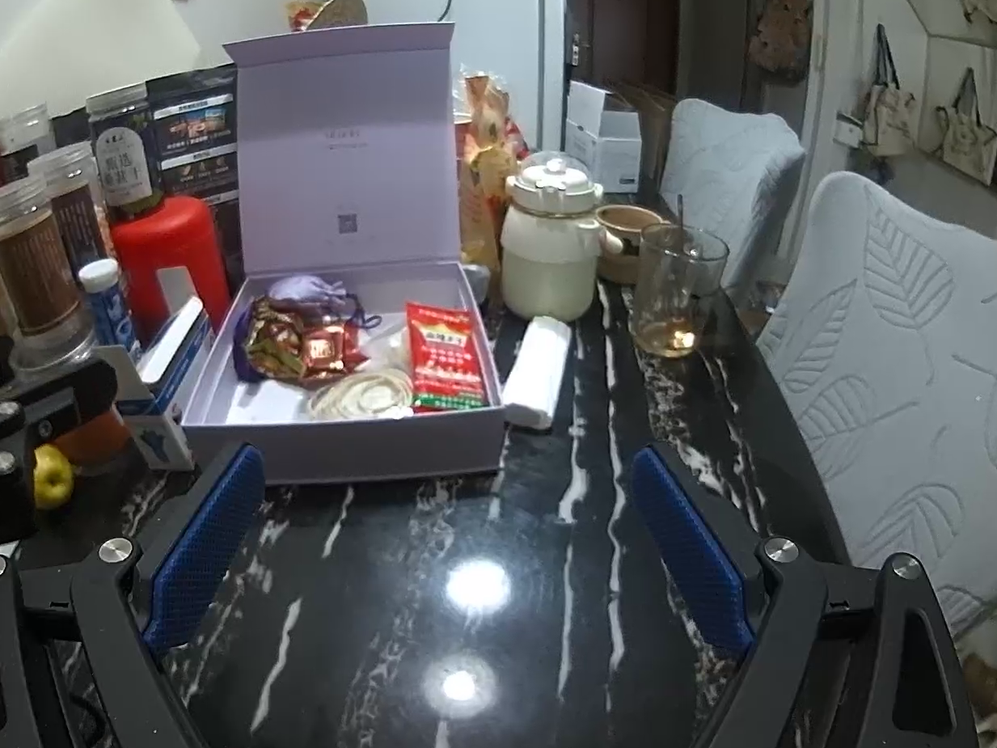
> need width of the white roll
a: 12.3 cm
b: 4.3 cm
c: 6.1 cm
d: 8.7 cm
b
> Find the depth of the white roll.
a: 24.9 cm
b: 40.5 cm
b
